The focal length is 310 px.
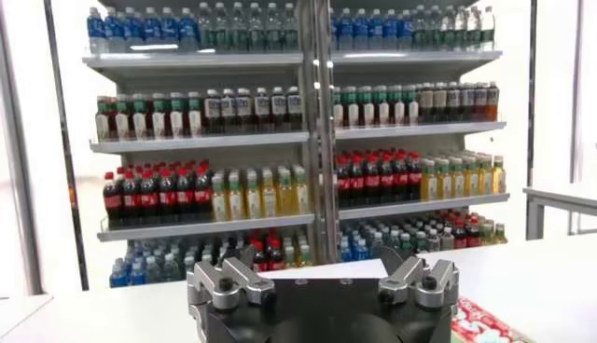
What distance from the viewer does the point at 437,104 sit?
1445 millimetres

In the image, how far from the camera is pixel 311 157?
4.435ft

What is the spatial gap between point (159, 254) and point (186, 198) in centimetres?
27.7

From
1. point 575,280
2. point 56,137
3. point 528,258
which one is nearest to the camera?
point 575,280

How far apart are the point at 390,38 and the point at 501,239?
3.633ft

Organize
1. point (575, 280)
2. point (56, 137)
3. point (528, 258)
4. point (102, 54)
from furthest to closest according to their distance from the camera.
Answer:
1. point (56, 137)
2. point (102, 54)
3. point (528, 258)
4. point (575, 280)

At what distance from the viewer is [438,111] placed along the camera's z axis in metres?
1.453

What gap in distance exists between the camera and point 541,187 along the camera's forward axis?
132.2cm

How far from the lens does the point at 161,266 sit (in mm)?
1286

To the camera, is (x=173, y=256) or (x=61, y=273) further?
(x=61, y=273)

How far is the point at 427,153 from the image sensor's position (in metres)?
1.742

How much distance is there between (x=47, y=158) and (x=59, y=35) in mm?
670

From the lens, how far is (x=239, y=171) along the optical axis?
1423 mm

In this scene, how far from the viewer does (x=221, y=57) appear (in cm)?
125.3

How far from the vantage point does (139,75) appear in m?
1.404

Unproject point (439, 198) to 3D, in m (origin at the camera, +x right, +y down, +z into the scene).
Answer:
(0.671, 0.107, 1.458)

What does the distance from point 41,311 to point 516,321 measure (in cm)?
74.5

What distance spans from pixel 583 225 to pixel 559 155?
0.633 meters

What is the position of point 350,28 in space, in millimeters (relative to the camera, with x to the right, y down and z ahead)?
(232, -664, 1376)

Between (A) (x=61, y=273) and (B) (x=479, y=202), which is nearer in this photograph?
(B) (x=479, y=202)

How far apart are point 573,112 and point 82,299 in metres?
2.922

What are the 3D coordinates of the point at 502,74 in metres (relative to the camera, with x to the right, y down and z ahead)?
(1.359, -0.683, 2.034)

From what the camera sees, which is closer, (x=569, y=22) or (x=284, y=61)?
(x=284, y=61)
